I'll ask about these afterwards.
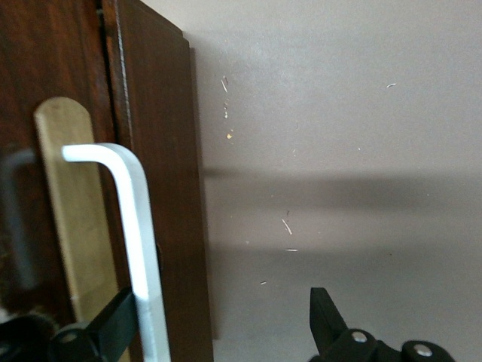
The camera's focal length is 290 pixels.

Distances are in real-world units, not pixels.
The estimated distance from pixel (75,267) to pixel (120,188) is four centimetres.
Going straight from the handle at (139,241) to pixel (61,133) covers six centimetres.
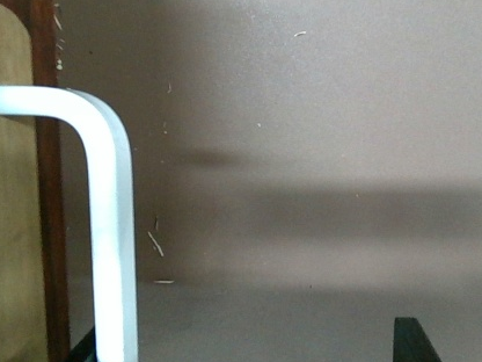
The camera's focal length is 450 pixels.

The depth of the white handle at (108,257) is twelve centimetres.
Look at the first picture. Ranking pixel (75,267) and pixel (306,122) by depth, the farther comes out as pixel (306,122).
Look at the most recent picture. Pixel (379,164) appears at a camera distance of twenty-five centimetres.
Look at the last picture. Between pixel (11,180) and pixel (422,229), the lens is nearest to pixel (11,180).
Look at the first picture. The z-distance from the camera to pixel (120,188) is twelve centimetres.
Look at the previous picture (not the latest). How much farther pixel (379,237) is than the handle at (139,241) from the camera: thirteen centimetres.
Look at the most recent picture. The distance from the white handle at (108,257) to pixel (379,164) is seventeen centimetres.
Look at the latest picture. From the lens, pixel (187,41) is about twenty-six centimetres away.
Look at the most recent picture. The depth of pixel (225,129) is twenty-six centimetres.
